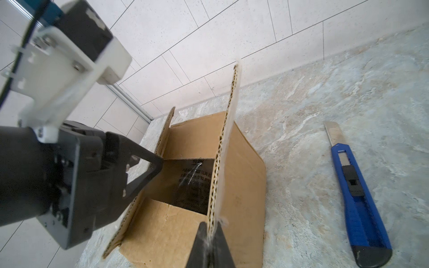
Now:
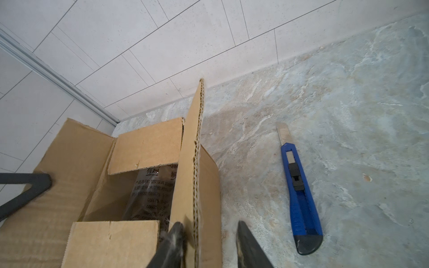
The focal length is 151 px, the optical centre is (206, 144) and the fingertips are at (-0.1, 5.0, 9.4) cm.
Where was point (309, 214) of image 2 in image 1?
[372, 223]
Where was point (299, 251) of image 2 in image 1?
[360, 264]
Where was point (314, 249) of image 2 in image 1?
[380, 264]
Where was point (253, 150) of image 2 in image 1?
[296, 150]
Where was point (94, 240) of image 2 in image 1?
[154, 216]
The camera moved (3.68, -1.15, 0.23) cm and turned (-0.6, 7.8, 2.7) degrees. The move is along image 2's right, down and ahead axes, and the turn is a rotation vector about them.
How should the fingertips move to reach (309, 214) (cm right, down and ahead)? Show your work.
Same point in image 1: (372, 223)
Lens distortion: small
Corrected for the turn = (372, 223) rotated by (0.6, -7.8, -2.7) degrees = (335, 205)
Parallax in x = 335 - 309 = 26 px
Pixels from centre = 335 - 206 = 129 px
Depth = (focal length · move right - pixels from centre · move ahead) / parallax = (151 · 3.68 - 129 · 0.23) / 26 = (555.68 - 29.67) / 26 = 526.01 / 26 = 20.2 cm
Right of the camera ≈ 13.9 cm
Down from the camera ≈ 8.7 cm
From the fingertips = (right, down, depth) - fingertips = (13.9, 8.7, 20.2) - (-0.1, 5.0, 9.4) = (14.0, 3.7, 10.8) cm
Is that point where the fingertips would close? no
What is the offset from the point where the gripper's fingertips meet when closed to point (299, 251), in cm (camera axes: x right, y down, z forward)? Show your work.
Same point in image 1: (360, 264)
Lens distortion: small
Corrected for the turn = (360, 264) rotated by (0.6, -7.8, -2.7) degrees = (327, 242)
Parallax in x = 327 - 299 = 28 px
Pixels from centre = 327 - 206 = 121 px
Depth = (focal length · move right - pixels from centre · move ahead) / parallax = (151 · 3.68 - 121 · 0.23) / 28 = (555.68 - 27.83) / 28 = 527.85 / 28 = 18.9 cm
Right of the camera ≈ 11.8 cm
Down from the camera ≈ 12.5 cm
From the fingertips = (right, down, depth) - fingertips = (11.8, 12.5, 18.9) - (-0.1, 5.0, 9.4) = (11.9, 7.5, 9.5) cm
Is that point where the fingertips would close? no
